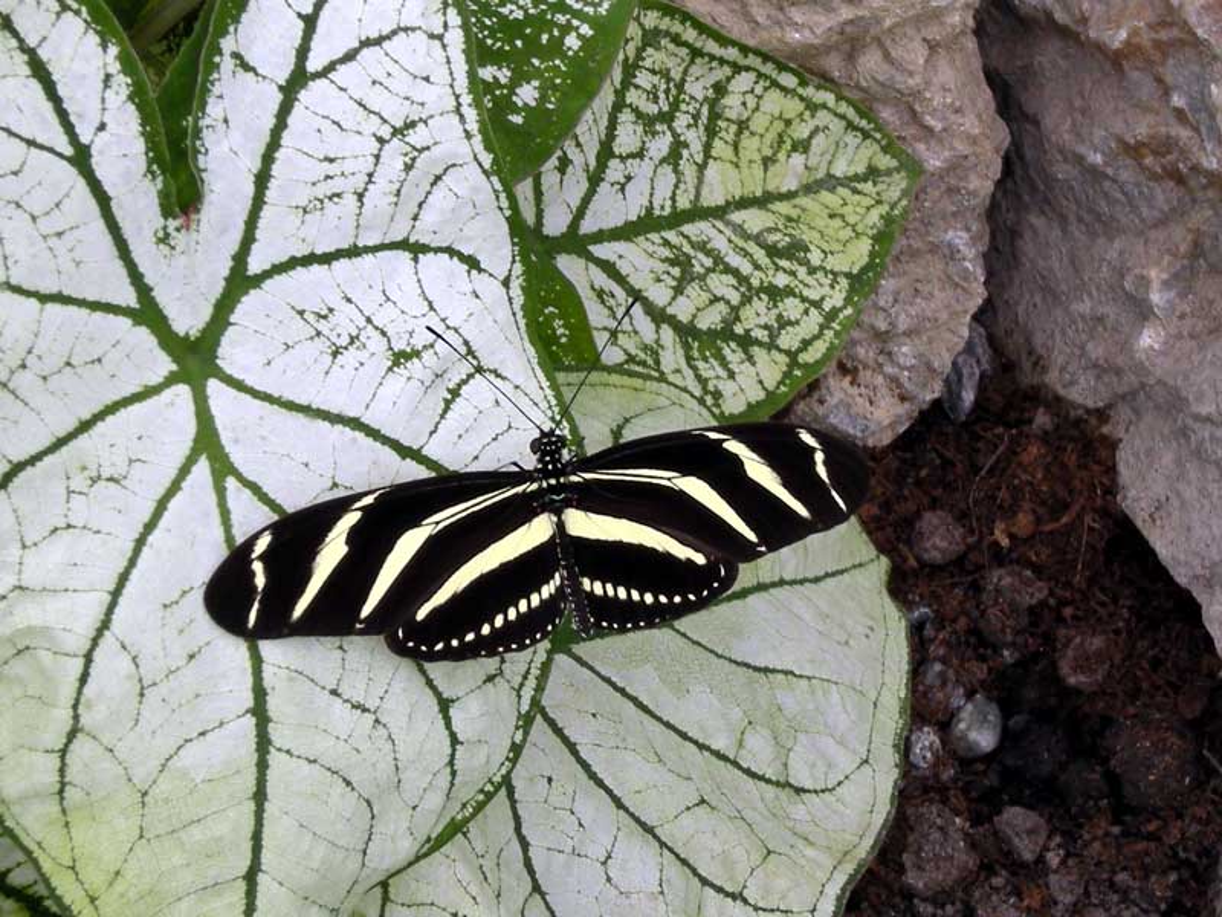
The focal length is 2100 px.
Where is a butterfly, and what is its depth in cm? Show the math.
Location: (543, 540)
Edge pixels: (208, 604), (868, 480)
Size in the image = sqrt((868 - 208)^2 + (604 - 480)^2) = 672 px
Physical size: about 7.2 cm
Distance from the camera = focal length * physical size / size in the image = 2100 * 7.2 / 672 = 22.5 cm
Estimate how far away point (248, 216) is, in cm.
21.3
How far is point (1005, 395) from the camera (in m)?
0.32
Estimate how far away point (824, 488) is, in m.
0.23
